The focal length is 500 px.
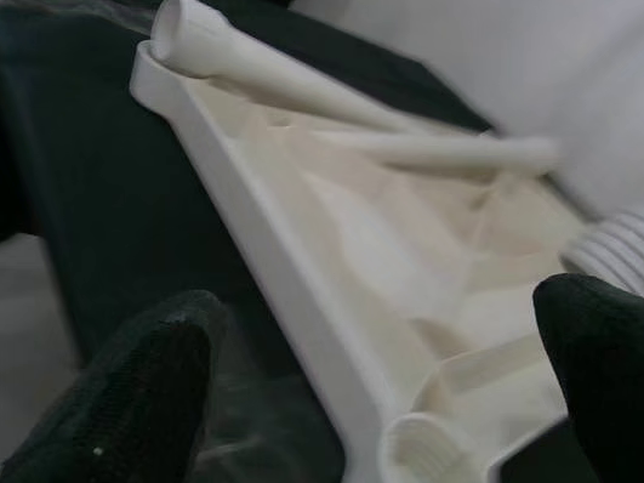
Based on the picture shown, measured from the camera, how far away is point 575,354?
3.18 inches

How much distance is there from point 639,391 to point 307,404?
18.8cm

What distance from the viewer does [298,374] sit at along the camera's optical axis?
0.249m

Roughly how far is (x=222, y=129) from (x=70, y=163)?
0.109m

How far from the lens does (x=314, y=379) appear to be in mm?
249

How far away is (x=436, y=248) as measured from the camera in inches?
15.84

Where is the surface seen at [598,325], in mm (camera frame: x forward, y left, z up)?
(75, -44, -13)

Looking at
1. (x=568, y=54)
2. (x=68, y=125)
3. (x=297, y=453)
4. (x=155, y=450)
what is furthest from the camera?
(x=568, y=54)

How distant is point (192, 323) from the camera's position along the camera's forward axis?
85 millimetres

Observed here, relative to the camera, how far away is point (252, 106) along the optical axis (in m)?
0.380

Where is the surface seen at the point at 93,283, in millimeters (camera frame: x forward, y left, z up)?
(240, 110, -20)

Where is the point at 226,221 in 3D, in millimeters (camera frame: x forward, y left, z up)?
(311, 60, 13)

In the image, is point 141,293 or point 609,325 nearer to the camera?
point 609,325

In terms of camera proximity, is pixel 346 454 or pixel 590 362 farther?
pixel 346 454

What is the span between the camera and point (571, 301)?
85 mm

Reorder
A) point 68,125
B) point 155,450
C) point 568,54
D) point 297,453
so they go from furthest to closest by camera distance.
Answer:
point 568,54, point 68,125, point 297,453, point 155,450

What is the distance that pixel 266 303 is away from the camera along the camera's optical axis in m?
0.276

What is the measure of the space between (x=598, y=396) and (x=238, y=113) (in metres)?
0.339

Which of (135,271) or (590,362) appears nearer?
(590,362)

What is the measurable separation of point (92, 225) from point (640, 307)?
25.7 cm

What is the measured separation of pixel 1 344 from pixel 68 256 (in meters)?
0.733

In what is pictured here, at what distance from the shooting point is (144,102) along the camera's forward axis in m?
0.359

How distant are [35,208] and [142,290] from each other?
0.085 m
